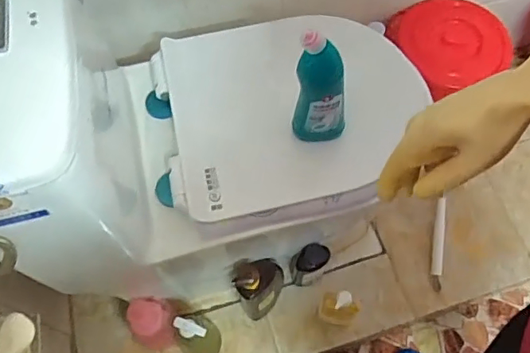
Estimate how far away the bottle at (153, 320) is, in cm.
104.4
